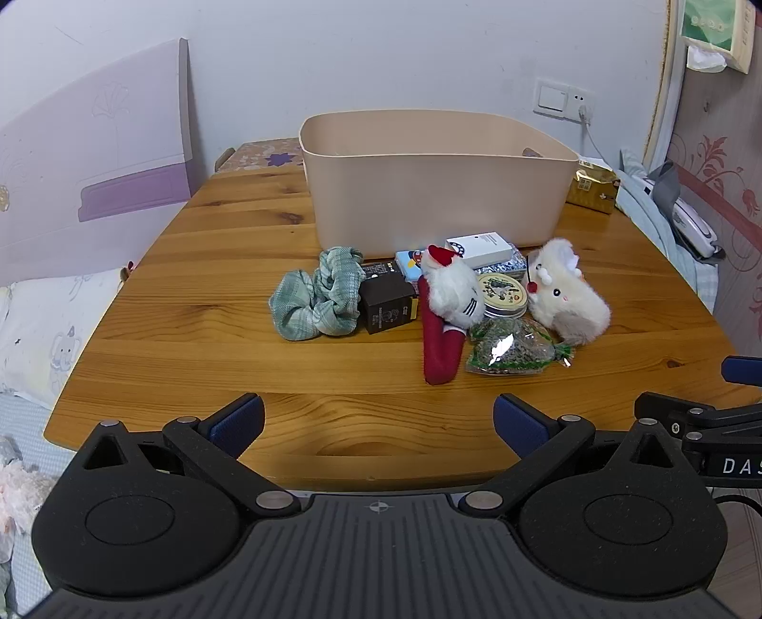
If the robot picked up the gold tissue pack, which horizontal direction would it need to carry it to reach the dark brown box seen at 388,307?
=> Left
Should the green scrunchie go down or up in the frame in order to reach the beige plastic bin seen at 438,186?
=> Up
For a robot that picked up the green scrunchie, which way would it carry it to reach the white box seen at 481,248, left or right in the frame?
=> Right
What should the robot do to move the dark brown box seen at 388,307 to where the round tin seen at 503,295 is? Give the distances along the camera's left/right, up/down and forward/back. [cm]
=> Right 9.9 centimeters / up 1.1 centimeters / forward 1.6 centimeters
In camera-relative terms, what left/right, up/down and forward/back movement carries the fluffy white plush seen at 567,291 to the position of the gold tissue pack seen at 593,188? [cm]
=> Right 17.4 centimeters / up 17.4 centimeters / forward 18.6 centimeters
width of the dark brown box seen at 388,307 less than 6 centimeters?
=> Yes
